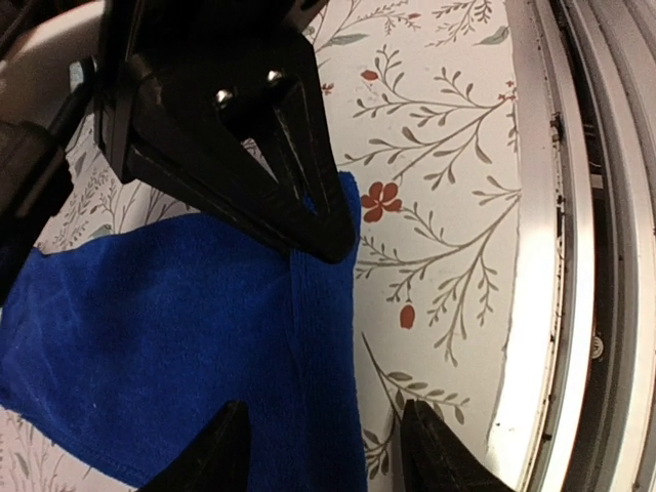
* **point (x=194, y=410) distance to camera:** 125 mm
* **estimated depth of point (x=347, y=209):** 117 mm
* **direct distance point (x=317, y=388)–point (x=194, y=410):** 61 mm
* **distance from camera to point (x=614, y=321):** 103 mm
* **point (x=375, y=374) depth:** 116 mm
* **farther item, point (x=317, y=388) vs point (x=167, y=452):** point (x=167, y=452)
* **point (x=108, y=150) depth (from camera):** 117 mm
